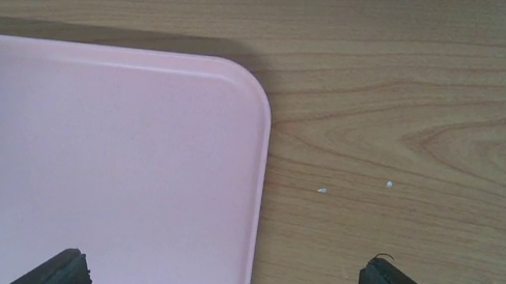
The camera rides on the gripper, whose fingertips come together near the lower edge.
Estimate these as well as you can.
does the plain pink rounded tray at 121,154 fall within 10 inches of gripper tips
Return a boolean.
true
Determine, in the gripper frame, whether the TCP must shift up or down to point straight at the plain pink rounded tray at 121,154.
down
